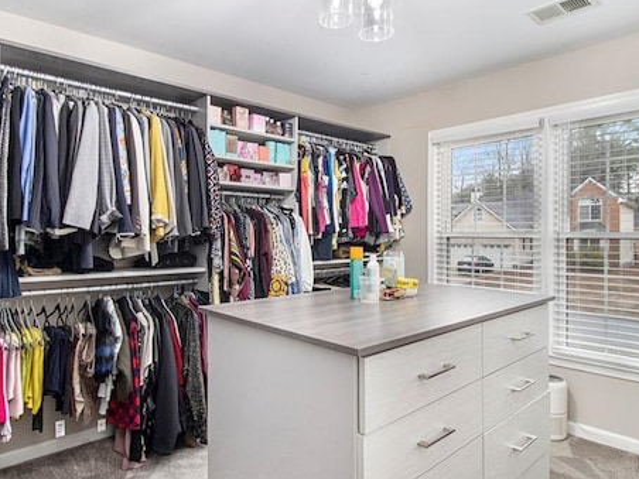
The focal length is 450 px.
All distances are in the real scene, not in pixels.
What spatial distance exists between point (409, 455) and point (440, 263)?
9.47 feet

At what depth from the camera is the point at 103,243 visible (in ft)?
8.31

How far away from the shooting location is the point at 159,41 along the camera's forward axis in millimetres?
2927

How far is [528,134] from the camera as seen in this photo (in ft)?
11.5

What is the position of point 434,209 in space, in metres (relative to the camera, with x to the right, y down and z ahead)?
(1.01, -0.26, 4.07)

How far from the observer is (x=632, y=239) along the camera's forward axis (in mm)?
3003

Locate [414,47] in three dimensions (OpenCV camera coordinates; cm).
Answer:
(63, -129, 312)

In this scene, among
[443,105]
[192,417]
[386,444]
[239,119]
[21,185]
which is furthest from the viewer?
[443,105]

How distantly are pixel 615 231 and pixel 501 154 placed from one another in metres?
0.99

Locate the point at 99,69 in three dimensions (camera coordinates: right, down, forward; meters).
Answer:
(-1.23, -0.95, 2.49)

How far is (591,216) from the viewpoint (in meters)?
3.18

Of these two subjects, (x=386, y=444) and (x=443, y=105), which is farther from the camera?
(x=443, y=105)

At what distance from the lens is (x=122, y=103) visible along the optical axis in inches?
111

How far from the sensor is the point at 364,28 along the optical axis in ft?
7.25

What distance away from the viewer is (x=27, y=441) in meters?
2.50

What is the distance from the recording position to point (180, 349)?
2665 mm

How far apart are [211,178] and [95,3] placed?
1.13 meters

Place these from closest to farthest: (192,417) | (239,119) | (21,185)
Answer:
1. (21,185)
2. (192,417)
3. (239,119)

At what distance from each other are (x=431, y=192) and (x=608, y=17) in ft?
5.63

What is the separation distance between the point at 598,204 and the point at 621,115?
0.57 metres

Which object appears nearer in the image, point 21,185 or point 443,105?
point 21,185

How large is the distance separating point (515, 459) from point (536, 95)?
8.63ft

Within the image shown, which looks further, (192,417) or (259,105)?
(259,105)
